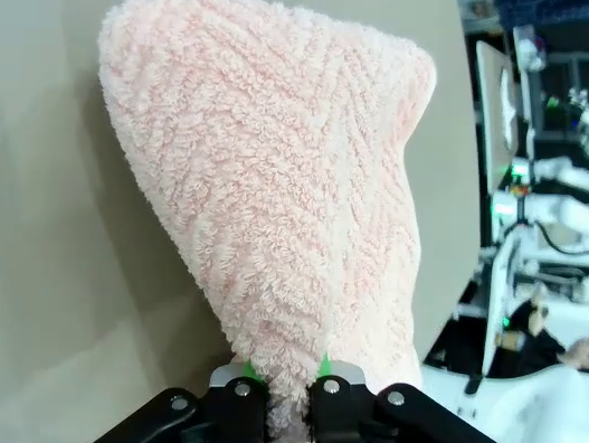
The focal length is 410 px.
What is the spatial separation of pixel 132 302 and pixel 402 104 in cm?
14.6

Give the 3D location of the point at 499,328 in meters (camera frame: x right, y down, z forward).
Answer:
(0.966, 0.498, 1.704)

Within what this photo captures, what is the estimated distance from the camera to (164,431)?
0.096 metres

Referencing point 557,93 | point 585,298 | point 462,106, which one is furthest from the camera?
point 557,93

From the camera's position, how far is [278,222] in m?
0.122

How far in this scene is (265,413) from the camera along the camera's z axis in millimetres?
108

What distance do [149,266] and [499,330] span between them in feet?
6.313

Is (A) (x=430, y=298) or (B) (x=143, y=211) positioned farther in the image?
(A) (x=430, y=298)

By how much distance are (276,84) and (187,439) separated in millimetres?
109

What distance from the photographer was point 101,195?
0.146 metres

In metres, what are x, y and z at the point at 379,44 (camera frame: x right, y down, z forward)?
(0.035, -0.073, 0.155)

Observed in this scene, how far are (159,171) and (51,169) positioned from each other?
5.2cm

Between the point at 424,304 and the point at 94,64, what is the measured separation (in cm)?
43.6

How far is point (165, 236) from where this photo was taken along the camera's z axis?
0.173 m

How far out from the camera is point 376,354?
0.602ft

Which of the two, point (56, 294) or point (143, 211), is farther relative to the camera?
point (143, 211)

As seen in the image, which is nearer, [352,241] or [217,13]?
[217,13]

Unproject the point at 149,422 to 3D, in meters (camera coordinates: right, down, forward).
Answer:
(-0.040, 0.055, 0.098)

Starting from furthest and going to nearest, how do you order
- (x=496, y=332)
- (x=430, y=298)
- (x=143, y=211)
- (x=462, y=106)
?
(x=496, y=332) → (x=462, y=106) → (x=430, y=298) → (x=143, y=211)

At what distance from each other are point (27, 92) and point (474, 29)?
74.37 inches

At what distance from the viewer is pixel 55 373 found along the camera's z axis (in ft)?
0.426

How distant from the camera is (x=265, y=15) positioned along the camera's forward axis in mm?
118

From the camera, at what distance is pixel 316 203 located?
0.129m
